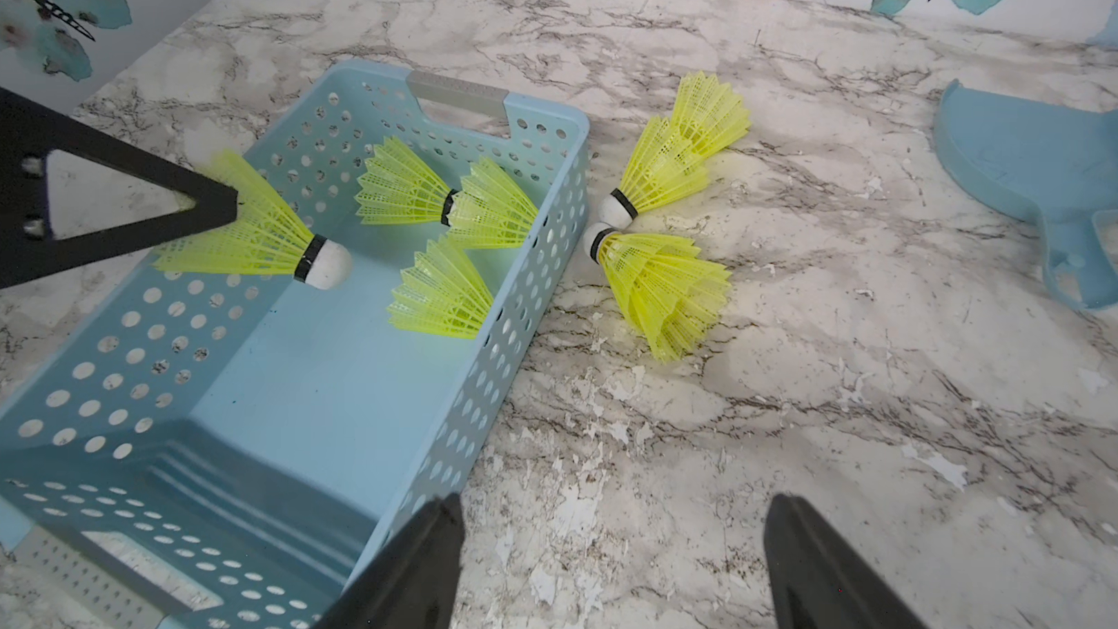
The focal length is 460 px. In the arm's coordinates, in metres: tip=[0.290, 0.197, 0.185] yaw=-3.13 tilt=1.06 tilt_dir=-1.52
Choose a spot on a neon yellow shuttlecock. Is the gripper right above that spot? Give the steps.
Neon yellow shuttlecock: at (443, 297)
Where the gripper would land: (627, 572)
Error right in the picture ≈ -0.107 m
Error up in the picture ≈ 0.129 m
Picture right, in the arm's axes = (cos(yaw), sin(yaw)) = (cos(-3.13), sin(-3.13)) = (-1.000, -0.012)
Picture up, in the arm's axes = (-sin(yaw), cos(yaw)) = (0.012, -1.000)
Move = error right · picture right + error up · picture up = -0.107 · (-1.000, -0.012) + 0.129 · (0.012, -1.000) = (0.109, -0.128) m
New position = tip + move = (0.290, 0.197) + (0.109, -0.128) = (0.399, 0.069) m
Length of the move = √(0.109² + (-0.128)²) = 0.168 m
Lined up (within 0.02 m)? 0.168 ≥ 0.02, so no
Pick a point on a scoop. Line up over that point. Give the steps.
Scoop: at (1064, 168)
Where the gripper would land: (627, 572)
Error right in the picture ≈ 0.327 m
Error up in the picture ≈ 0.235 m
Picture right, in the arm's axes = (cos(yaw), sin(yaw)) = (cos(-3.13), sin(-3.13)) = (-1.000, -0.012)
Picture up, in the arm's axes = (-sin(yaw), cos(yaw)) = (0.012, -1.000)
Move = error right · picture right + error up · picture up = 0.327 · (-1.000, -0.012) + 0.235 · (0.012, -1.000) = (-0.324, -0.239) m
New position = tip + move = (0.290, 0.197) + (-0.324, -0.239) = (-0.034, -0.042) m
Length of the move = √((-0.324)² + (-0.239)²) = 0.403 m
Already lined up (within 0.02 m)? 0.403 ≥ 0.02, so no
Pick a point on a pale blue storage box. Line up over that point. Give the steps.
Pale blue storage box: at (236, 427)
Where the gripper would land: (627, 572)
Error right in the picture ≈ -0.244 m
Error up in the picture ≈ 0.071 m
Picture right, in the arm's axes = (cos(yaw), sin(yaw)) = (cos(-3.13), sin(-3.13)) = (-1.000, -0.012)
Picture up, in the arm's axes = (-sin(yaw), cos(yaw)) = (0.012, -1.000)
Move = error right · picture right + error up · picture up = -0.244 · (-1.000, -0.012) + 0.071 · (0.012, -1.000) = (0.245, -0.068) m
New position = tip + move = (0.290, 0.197) + (0.245, -0.068) = (0.535, 0.129) m
Length of the move = √(0.245² + (-0.068)²) = 0.254 m
Already lined up (within 0.02 m)? 0.254 ≥ 0.02, so no
